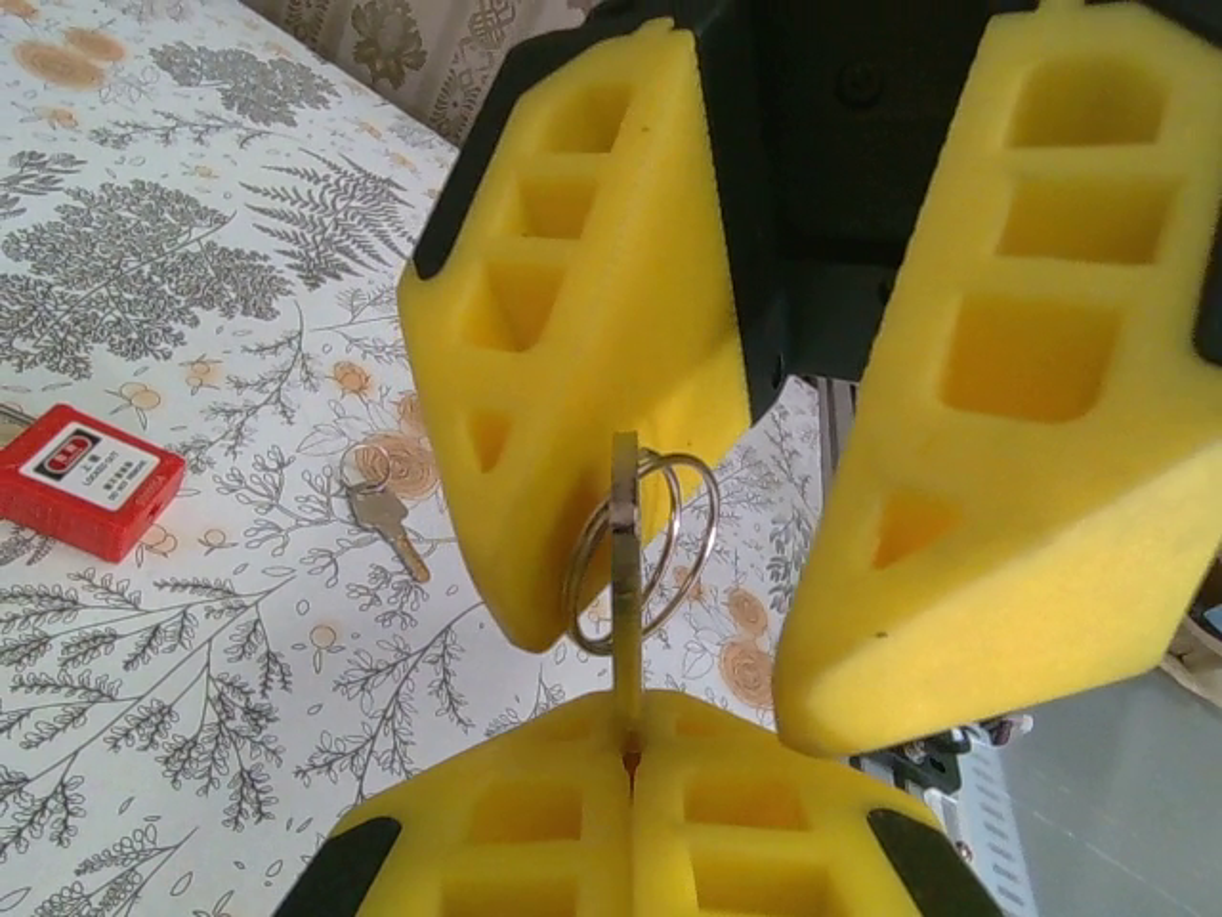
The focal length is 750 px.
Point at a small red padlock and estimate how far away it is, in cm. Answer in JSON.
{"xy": [83, 482], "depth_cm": 24.0}
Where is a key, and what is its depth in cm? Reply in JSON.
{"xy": [379, 511], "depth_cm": 31.8}
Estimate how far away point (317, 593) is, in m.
0.281
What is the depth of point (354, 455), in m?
0.335
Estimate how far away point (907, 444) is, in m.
0.053
